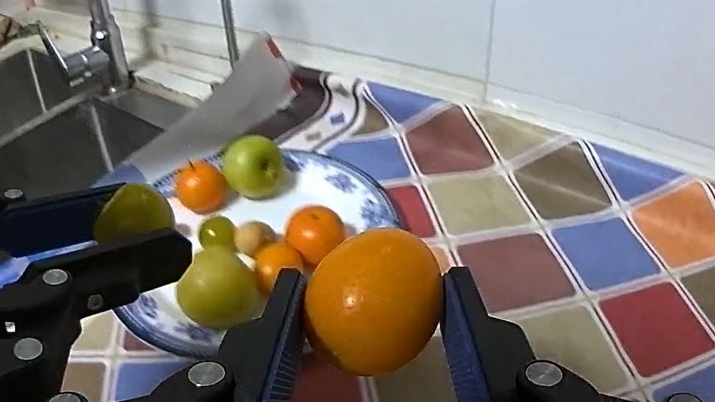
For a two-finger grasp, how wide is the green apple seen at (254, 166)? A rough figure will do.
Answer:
48 millimetres
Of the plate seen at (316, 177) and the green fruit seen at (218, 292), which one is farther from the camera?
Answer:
the plate
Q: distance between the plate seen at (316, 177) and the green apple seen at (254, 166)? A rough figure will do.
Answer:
57 millimetres
